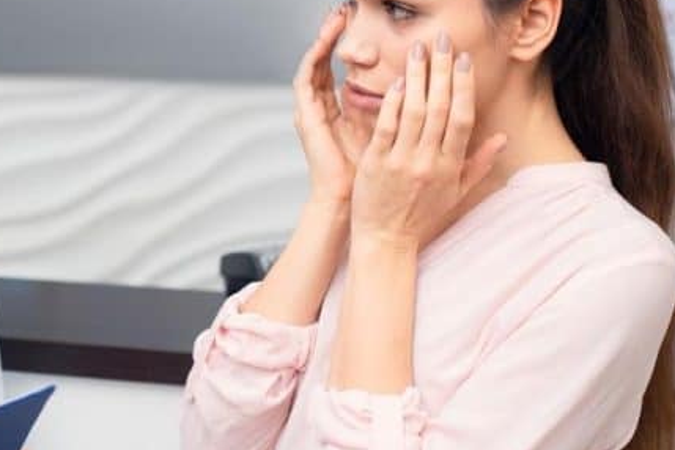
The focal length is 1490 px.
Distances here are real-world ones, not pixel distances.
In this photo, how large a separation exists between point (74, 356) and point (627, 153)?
0.81 m

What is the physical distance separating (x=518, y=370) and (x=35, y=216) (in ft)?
10.1

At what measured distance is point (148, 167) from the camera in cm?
407

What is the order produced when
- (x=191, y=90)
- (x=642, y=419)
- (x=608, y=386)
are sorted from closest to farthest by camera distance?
(x=608, y=386), (x=642, y=419), (x=191, y=90)

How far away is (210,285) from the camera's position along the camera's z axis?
13.7ft

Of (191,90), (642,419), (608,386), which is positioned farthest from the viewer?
(191,90)

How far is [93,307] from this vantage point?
2.14 m

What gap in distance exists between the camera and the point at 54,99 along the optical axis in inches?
161

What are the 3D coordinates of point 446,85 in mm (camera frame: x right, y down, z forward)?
(91, -118, 1275)

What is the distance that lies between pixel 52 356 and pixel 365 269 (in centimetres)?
77

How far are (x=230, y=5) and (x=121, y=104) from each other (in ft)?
1.36

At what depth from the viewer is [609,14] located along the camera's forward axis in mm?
1420

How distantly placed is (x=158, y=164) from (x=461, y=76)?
2.84 metres

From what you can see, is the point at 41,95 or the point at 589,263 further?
the point at 41,95

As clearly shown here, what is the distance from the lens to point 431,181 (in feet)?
4.23

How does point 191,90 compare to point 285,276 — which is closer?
point 285,276

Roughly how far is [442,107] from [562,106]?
0.24m

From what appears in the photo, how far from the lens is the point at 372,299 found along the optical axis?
1.28 metres

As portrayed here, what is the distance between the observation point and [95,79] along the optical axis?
4066 millimetres

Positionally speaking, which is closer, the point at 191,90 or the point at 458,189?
the point at 458,189

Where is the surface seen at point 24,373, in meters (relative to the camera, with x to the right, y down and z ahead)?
(-0.42, 0.20, 1.97)

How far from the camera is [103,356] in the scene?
6.29ft

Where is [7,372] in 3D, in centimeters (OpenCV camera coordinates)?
(-44, 20, 197)
